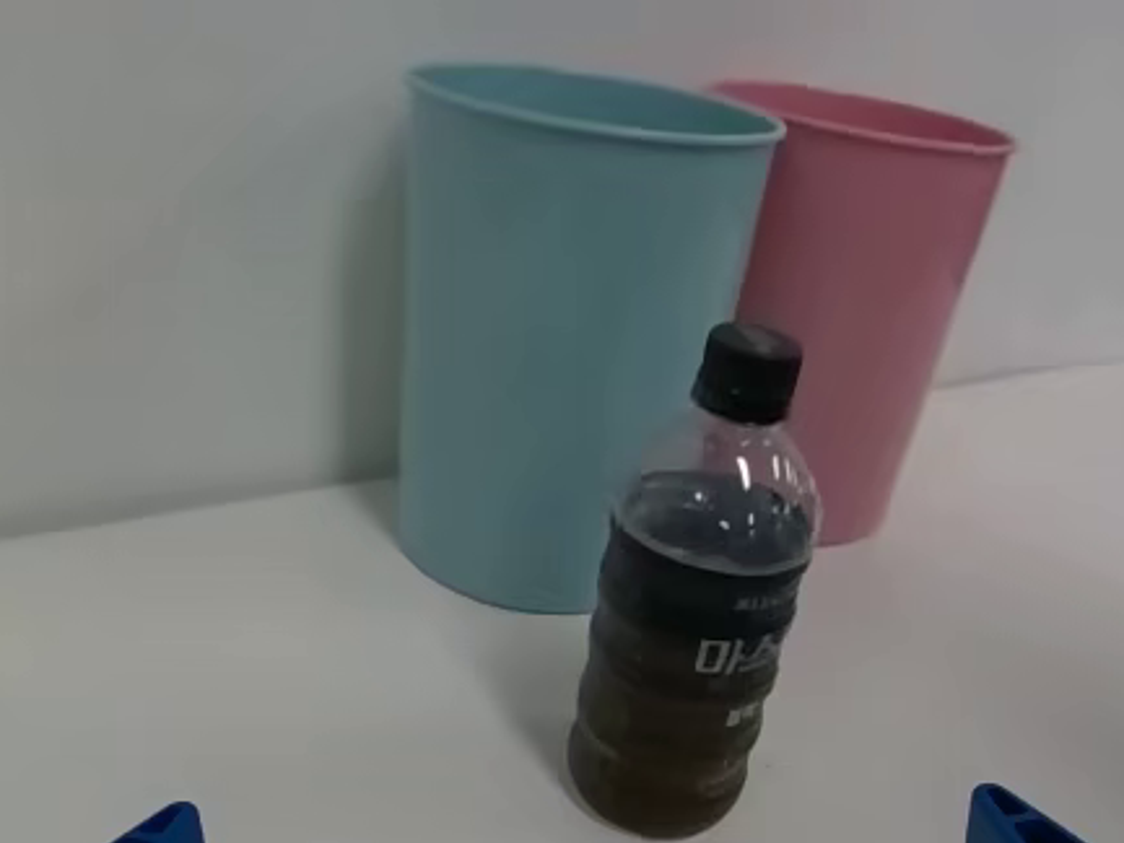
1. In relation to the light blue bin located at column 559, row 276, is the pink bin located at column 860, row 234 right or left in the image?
right
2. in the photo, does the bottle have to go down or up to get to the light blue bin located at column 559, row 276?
up
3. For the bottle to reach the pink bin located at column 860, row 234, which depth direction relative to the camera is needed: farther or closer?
farther
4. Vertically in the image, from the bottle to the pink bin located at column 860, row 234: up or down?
up
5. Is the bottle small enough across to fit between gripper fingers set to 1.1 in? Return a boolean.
false
